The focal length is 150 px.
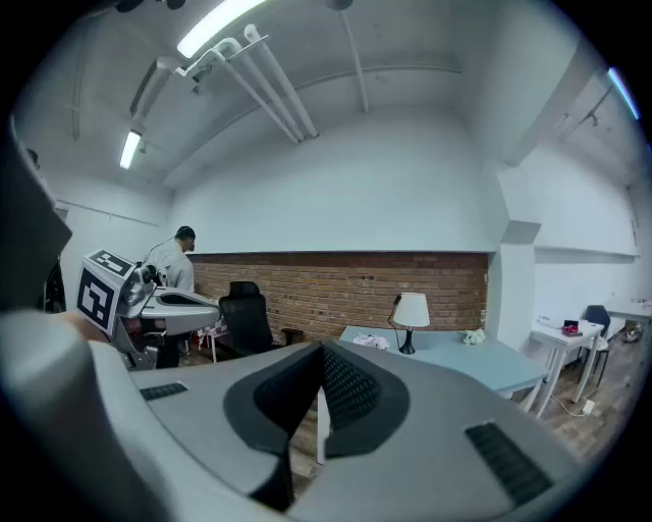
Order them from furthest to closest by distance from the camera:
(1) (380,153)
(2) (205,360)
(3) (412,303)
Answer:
(2) (205,360)
(1) (380,153)
(3) (412,303)

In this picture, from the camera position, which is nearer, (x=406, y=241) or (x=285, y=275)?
(x=406, y=241)

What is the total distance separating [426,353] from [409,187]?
3.875 ft

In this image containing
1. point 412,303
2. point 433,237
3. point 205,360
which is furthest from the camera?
point 205,360

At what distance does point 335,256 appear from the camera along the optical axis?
137.4cm

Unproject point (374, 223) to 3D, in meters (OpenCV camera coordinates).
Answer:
(0.389, -0.283, 1.152)

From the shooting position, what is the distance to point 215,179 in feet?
6.63

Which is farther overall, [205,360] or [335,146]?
[205,360]

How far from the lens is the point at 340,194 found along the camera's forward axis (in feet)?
4.17

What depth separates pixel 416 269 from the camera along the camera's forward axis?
1128 mm

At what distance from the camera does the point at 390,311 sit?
116.9 cm

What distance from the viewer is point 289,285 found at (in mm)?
1504

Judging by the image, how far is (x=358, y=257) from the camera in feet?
4.28

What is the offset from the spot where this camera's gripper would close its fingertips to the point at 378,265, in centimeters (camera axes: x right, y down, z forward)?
(45.5, -0.5, 113.2)

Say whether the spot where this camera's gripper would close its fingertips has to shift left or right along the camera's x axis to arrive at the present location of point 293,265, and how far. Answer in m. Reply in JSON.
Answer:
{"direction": "left", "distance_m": 0.301}

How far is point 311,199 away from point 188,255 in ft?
8.40

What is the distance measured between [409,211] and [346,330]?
105.9 centimetres

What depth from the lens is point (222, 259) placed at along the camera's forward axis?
6.320 ft

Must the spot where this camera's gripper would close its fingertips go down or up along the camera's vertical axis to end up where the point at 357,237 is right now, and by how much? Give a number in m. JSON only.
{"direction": "up", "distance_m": 0.235}

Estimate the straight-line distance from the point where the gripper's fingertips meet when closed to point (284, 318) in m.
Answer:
1.54

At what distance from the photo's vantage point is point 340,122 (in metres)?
1.32

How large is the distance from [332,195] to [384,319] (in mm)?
1157

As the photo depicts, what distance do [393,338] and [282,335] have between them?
1085mm

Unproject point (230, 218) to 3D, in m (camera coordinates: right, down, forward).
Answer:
(-1.202, -0.527, 1.750)

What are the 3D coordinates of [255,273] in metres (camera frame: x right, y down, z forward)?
(-0.803, 0.160, 1.678)

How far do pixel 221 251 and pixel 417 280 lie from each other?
7.152ft

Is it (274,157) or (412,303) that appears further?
(274,157)
